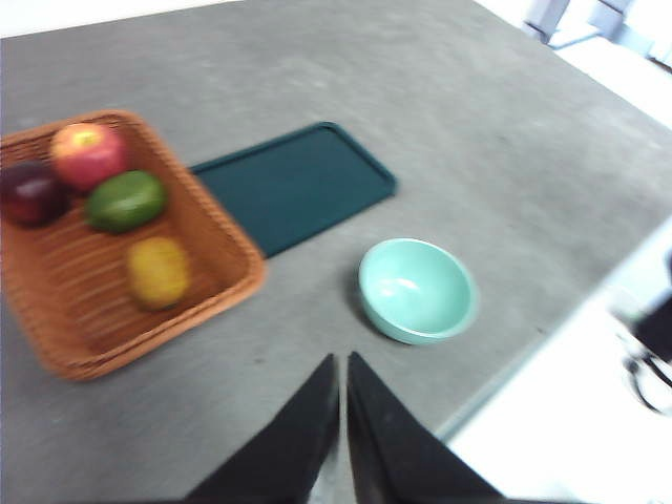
The plate at (295, 186) — depth in inches? Roughly is fine. Leave out the unit.
24

What's the range from the camera to the yellow-brown fruit at (159, 271) in inches? Roughly is fine. Leave out the unit.
17

camera to the basket at (63, 327) distance pls
In inches, please. Roughly is fine. Leave out the unit.
16

Work out whether the mint-teal bowl at (417, 291) or the spot at pixel (138, 248) is the more distant one.
mint-teal bowl at (417, 291)

